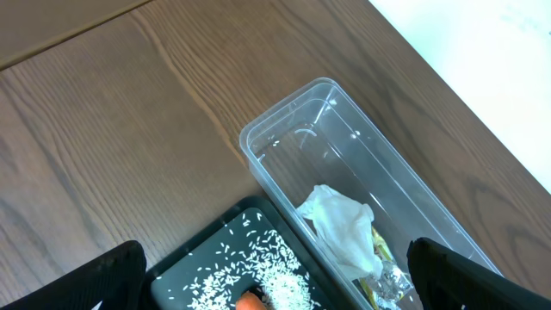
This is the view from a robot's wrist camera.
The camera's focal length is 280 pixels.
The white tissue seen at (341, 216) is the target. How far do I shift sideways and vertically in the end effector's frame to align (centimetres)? Shift 8.3 centimetres to the right and 15.6 centimetres down.
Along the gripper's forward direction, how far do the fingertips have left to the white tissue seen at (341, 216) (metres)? I'd say 0.217 metres.
